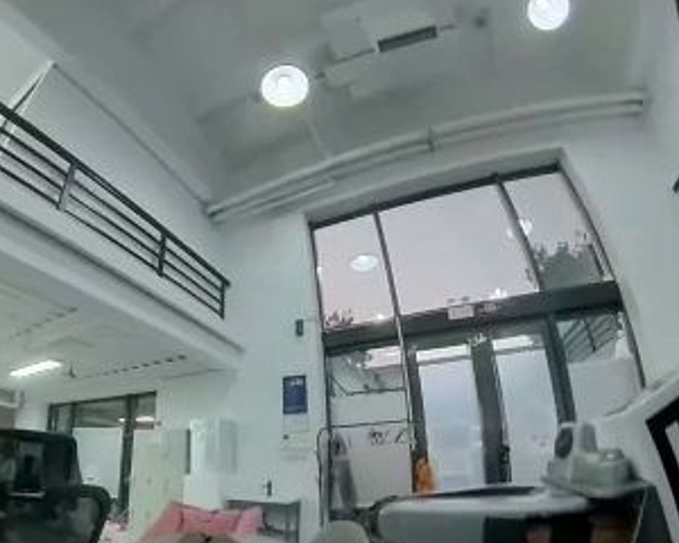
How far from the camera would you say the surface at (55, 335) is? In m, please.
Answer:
2.69
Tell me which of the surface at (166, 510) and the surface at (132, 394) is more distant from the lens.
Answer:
surface at (132, 394)
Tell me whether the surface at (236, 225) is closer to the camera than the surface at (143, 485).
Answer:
no
